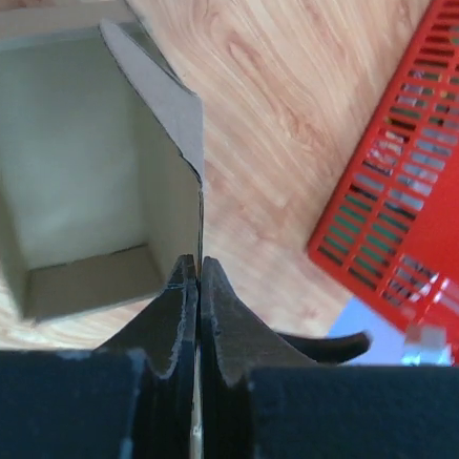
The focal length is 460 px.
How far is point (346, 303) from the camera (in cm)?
77.6
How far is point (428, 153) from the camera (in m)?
0.500
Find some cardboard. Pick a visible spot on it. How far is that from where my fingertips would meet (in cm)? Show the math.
Where the fingertips would meet: pixel (198, 264), depth ≈ 14.9 cm
Cardboard: pixel (71, 120), depth ≈ 29.6 cm
Ahead = object depth − fingertip depth = 29.6 − 14.9 = 14.7 cm
Right of the fingertips ≈ -8.4 cm
Down from the fingertips ≈ -7.7 cm
Total distance = √(ahead² + right² + down²) = √(14.7² + (-8.4)² + (-7.7)²) = 18.6 cm
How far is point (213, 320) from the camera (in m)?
0.091
